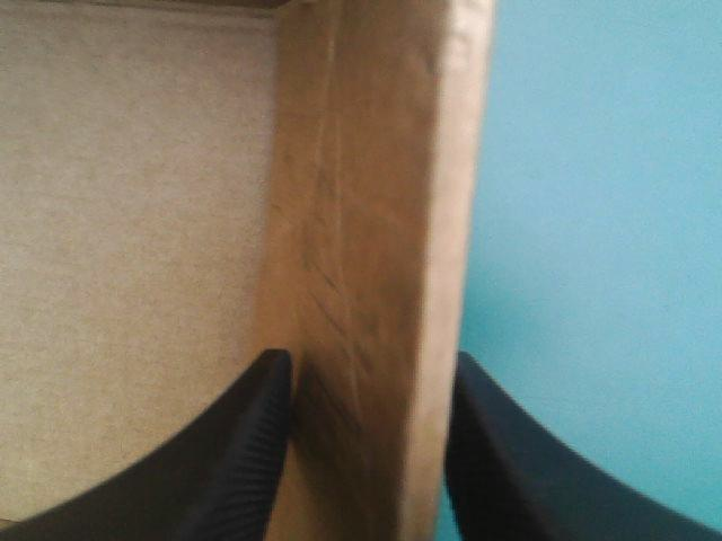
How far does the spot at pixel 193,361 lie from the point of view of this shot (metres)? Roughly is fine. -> 0.18
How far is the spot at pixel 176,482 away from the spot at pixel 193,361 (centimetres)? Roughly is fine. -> 11
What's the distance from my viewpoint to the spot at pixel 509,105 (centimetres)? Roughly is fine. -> 19
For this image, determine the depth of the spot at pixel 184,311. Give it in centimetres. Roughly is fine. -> 17
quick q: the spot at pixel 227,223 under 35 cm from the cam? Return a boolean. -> True
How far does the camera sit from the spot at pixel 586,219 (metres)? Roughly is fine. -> 0.19
